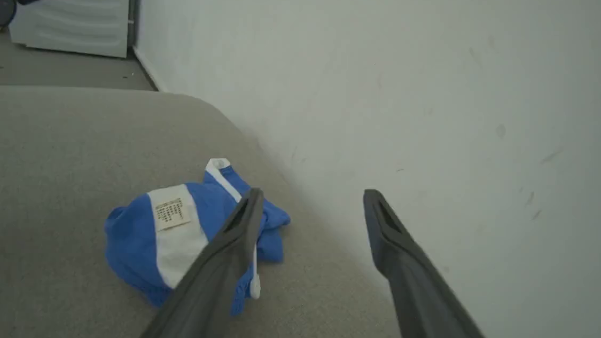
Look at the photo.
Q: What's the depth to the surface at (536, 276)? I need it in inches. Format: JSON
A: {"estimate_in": 12.2}
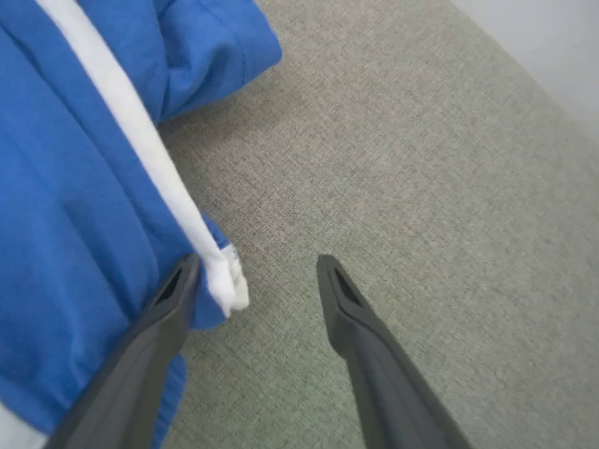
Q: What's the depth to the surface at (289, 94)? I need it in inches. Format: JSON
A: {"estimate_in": 6.0}
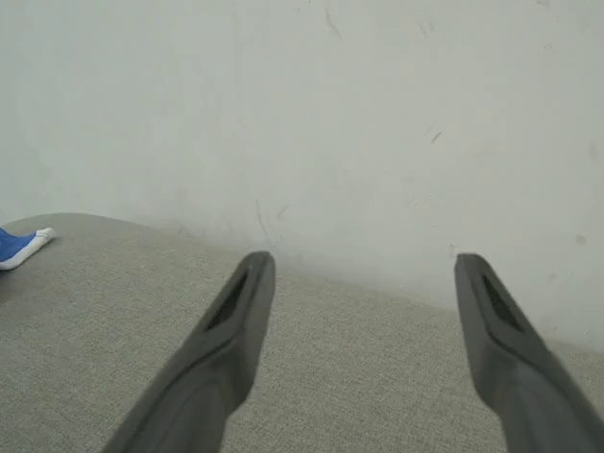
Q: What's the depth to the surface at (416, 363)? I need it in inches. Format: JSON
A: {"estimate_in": 13.4}
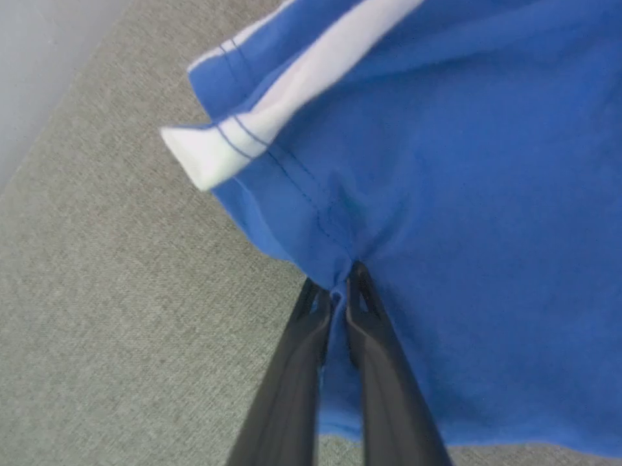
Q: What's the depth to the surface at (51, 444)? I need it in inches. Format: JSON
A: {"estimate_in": 6.2}
